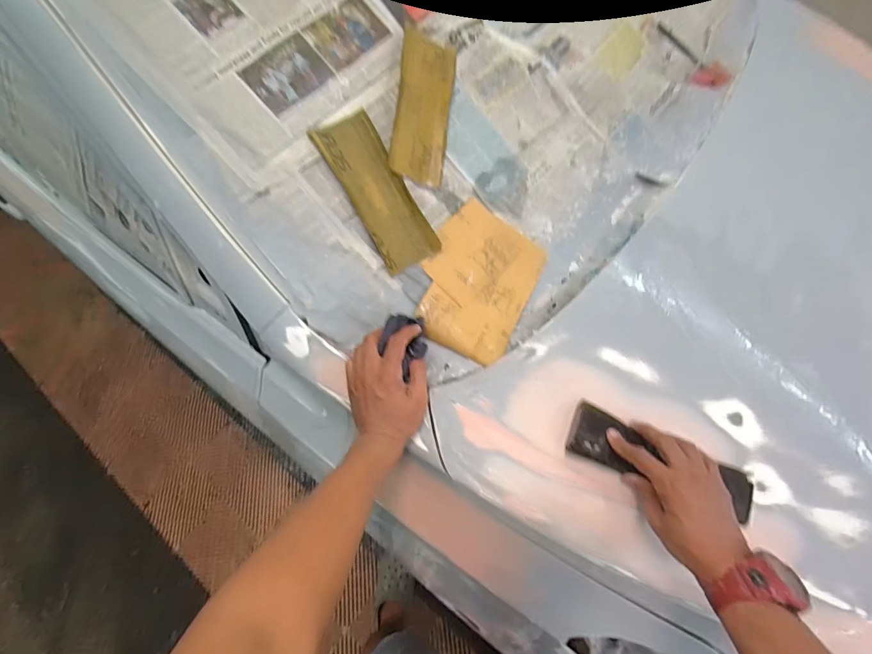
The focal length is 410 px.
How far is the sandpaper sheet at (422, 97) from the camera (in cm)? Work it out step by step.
Edges: (431, 39), (413, 182)
Real size ≈ 21.6 cm
Size in the image = √((431 - 413)² + (182 - 39)²) = 144 px
Distance = focal length · real size / size in the image = 410 · 21.6 / 144 = 61.5 cm
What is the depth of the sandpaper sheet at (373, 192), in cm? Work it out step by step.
Edges: (335, 122), (419, 262)
Real size ≈ 23.8 cm
Size in the image = √((419 - 335)² + (262 - 122)²) = 163 px
Distance = focal length · real size / size in the image = 410 · 23.8 / 163 = 59.9 cm
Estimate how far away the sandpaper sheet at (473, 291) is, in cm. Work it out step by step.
Edges: (505, 222), (443, 346)
Real size ≈ 21.0 cm
Size in the image = √((505 - 443)² + (346 - 222)²) = 139 px
Distance = focal length · real size / size in the image = 410 · 21.0 / 139 = 61.9 cm
